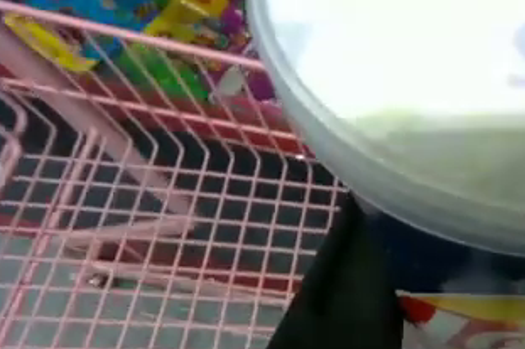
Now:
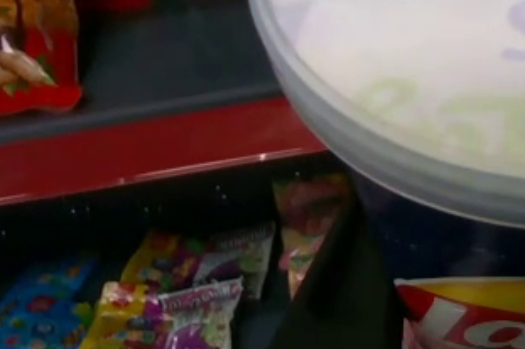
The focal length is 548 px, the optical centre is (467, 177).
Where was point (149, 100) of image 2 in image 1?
out of view
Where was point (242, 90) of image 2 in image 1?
out of view
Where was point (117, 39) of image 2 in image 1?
out of view
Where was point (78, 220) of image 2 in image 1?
out of view
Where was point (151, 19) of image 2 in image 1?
out of view
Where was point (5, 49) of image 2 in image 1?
out of view
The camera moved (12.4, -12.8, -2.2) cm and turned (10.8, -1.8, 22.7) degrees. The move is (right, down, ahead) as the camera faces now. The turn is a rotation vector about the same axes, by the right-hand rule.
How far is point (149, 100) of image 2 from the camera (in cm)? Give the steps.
Match in image 1: out of view, so can't triangulate
Estimated depth ≈ 35.6 cm
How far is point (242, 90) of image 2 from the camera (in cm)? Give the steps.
Match in image 1: out of view, so can't triangulate
Estimated depth ≈ 34.9 cm
